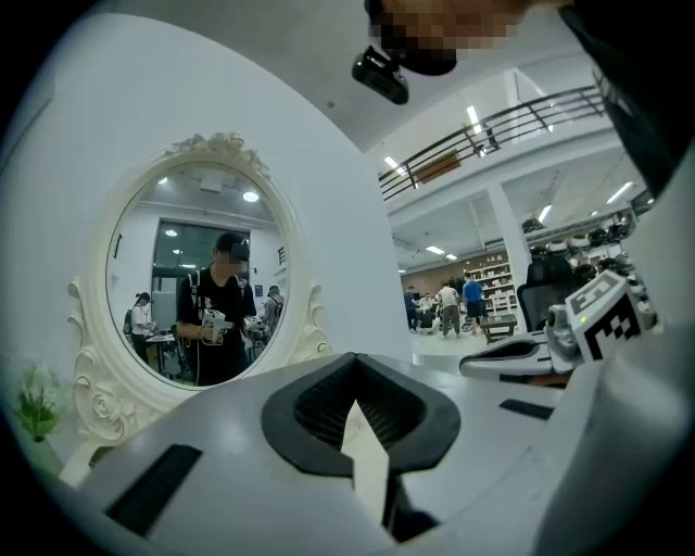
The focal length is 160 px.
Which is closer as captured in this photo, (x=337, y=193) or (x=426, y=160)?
(x=337, y=193)

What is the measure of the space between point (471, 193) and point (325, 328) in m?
2.632

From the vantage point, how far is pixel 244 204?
384 mm

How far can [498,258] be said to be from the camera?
13.629 feet

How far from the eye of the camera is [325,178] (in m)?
0.599

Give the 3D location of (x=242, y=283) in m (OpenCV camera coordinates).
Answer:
(-0.262, 0.014, 0.360)

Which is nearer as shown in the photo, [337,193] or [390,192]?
[337,193]

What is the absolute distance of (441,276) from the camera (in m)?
4.907

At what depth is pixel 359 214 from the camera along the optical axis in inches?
28.84

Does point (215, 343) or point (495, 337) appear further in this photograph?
point (495, 337)

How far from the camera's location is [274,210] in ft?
1.412

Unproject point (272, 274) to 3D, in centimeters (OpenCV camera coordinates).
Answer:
(-21.0, -1.1, 41.8)

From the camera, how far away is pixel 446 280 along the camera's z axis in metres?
4.795

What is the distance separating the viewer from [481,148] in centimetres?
173.1

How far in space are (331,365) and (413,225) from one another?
3.290 metres

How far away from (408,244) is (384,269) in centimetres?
349.9

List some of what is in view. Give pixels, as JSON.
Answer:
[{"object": "mirror", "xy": [201, 294]}]

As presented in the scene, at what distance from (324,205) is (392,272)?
48.7 centimetres
